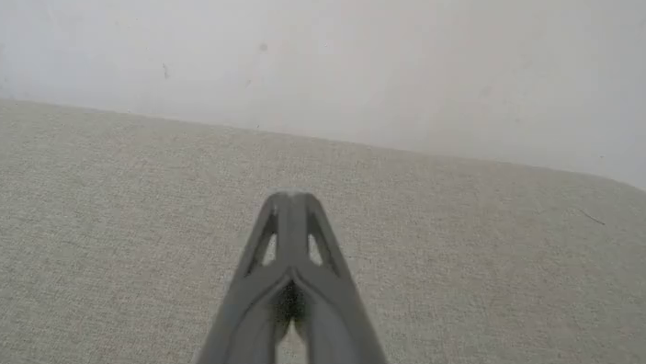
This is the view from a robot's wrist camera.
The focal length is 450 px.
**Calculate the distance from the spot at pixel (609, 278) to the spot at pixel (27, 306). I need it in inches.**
15.0 inches

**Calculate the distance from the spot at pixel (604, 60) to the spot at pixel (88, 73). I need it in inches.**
24.1 inches

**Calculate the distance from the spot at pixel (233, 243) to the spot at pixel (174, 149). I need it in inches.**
5.3 inches

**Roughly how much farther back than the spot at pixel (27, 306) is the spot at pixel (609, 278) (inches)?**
3.9 inches

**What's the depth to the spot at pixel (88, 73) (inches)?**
22.0 inches

